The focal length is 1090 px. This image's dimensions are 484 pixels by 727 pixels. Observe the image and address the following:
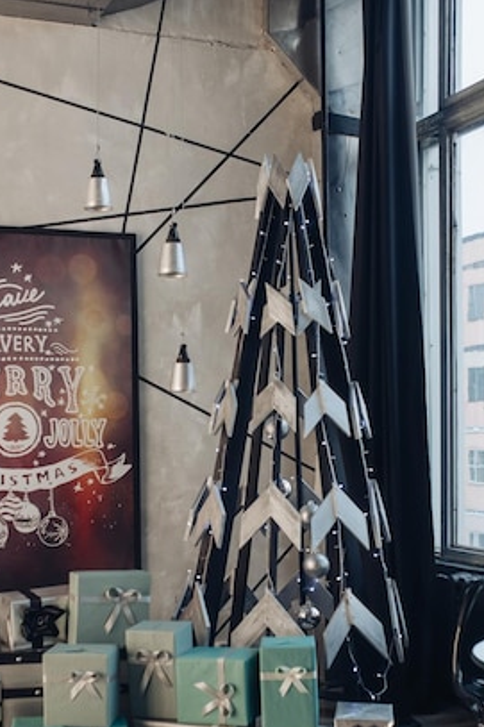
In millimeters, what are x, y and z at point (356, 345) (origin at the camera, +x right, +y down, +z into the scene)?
(520, -80, 4985)

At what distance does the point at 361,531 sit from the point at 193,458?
49.0 inches

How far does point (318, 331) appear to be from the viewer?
4206 mm

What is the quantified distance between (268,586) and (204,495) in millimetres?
482

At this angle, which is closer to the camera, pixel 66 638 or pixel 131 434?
pixel 66 638

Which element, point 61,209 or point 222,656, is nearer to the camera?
point 222,656

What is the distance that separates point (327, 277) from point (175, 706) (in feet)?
5.63

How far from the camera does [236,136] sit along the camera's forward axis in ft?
17.5

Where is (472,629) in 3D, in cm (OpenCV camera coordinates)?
(79, 91, 370)

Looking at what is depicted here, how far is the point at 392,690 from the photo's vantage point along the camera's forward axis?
4.65 metres

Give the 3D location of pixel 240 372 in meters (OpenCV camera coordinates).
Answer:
(-0.01, 0.04, 4.28)

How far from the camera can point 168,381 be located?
16.8ft

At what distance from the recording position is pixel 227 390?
429 centimetres

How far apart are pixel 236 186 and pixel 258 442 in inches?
61.5

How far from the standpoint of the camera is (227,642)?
4.46 meters

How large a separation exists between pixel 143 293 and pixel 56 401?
2.16 feet

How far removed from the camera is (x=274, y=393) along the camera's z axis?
4.12 metres

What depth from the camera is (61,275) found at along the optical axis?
16.1 ft

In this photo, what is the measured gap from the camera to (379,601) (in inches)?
180

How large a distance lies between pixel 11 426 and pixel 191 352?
928 millimetres

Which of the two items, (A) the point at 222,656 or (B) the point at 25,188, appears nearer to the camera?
(A) the point at 222,656
